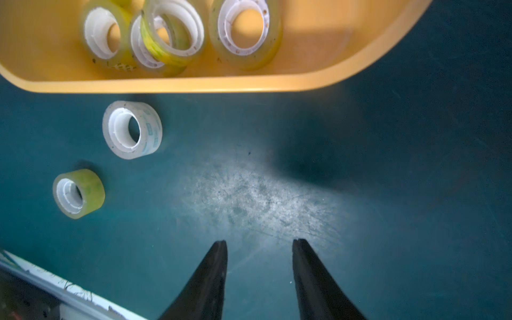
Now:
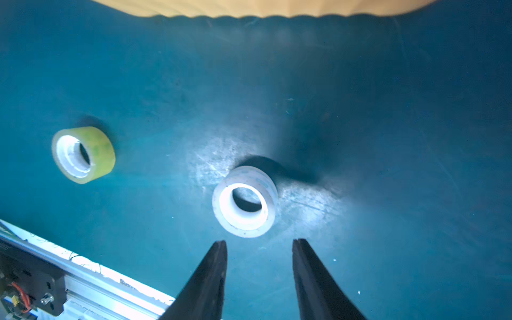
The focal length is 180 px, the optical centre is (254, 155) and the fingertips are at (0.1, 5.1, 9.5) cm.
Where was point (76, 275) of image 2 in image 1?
[70, 304]
